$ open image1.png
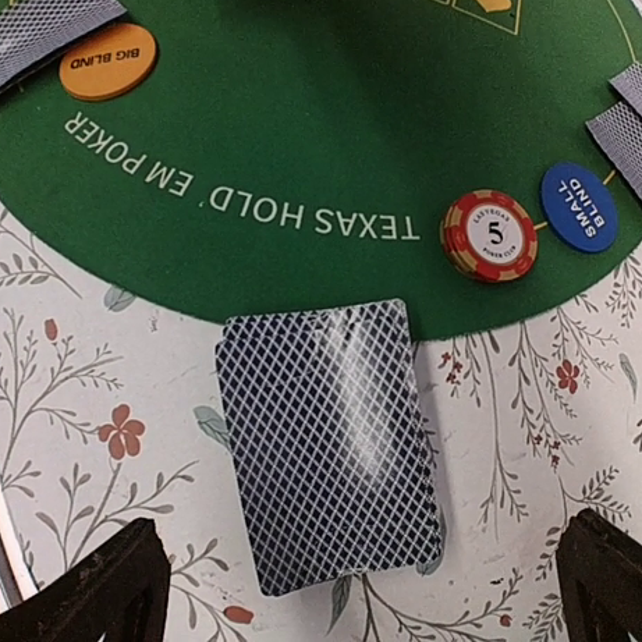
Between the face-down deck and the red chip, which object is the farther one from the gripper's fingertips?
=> red chip
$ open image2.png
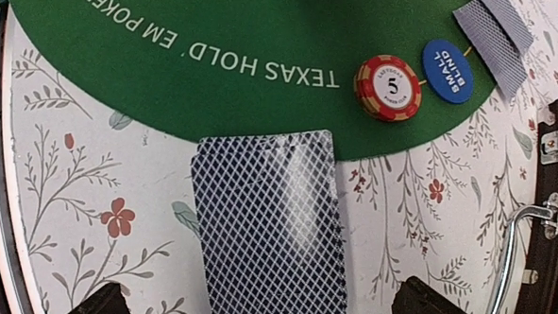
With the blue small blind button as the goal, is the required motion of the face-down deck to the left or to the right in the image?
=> right
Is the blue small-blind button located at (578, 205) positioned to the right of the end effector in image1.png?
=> Yes.
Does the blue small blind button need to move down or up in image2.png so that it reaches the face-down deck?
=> down
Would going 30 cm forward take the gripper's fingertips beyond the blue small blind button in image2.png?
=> Yes.
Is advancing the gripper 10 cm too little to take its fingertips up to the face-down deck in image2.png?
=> No.
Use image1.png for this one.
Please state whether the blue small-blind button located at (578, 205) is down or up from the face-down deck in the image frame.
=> up
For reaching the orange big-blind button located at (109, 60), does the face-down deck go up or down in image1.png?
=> up
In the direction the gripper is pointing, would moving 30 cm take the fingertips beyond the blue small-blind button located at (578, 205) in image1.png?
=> Yes.
